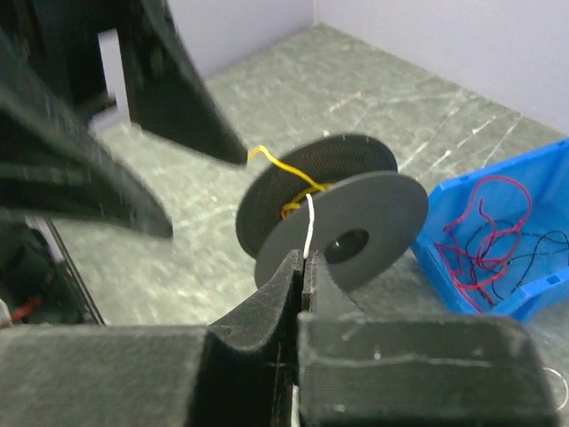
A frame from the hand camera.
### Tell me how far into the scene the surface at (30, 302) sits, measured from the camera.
52.9 centimeters

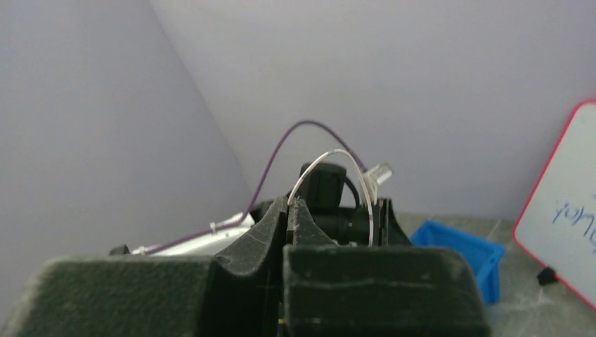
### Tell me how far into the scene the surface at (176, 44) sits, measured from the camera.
90.7 centimeters

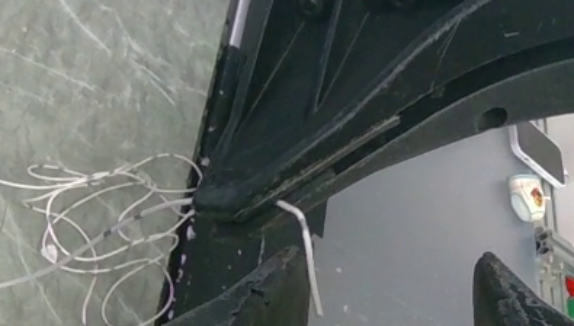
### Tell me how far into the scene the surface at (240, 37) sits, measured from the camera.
56.5 centimeters

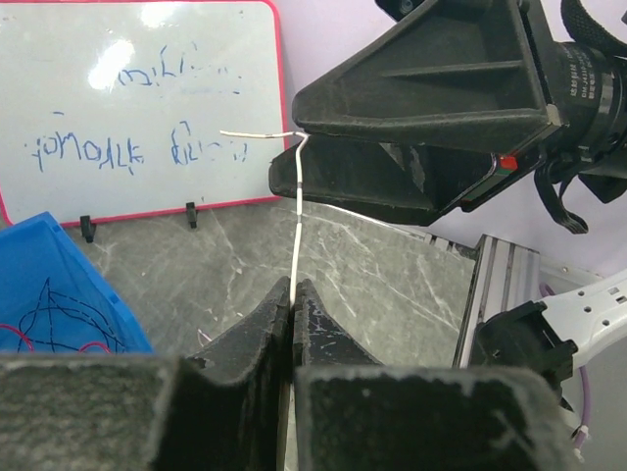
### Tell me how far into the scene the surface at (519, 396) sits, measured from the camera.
3.3 centimeters

